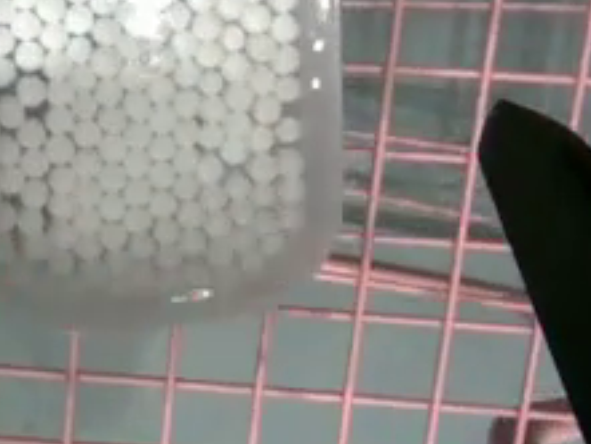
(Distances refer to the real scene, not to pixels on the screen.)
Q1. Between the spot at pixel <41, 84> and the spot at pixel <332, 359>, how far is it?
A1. 0.729 m

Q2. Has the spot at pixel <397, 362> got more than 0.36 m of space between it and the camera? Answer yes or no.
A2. yes

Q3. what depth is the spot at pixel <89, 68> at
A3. 0.132 m

